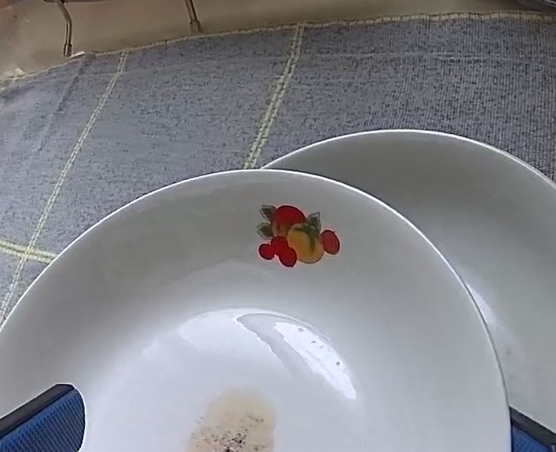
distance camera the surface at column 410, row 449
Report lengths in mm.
Estimated at 127mm.

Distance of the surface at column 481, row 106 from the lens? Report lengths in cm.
It's about 23.4cm away.

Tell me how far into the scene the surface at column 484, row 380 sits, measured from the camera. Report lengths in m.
0.111m or so.

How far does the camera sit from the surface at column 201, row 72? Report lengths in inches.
13.4in or so.

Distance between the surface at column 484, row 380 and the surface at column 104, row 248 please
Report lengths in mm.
Somewhere around 123mm.

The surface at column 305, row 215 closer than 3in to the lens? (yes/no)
no

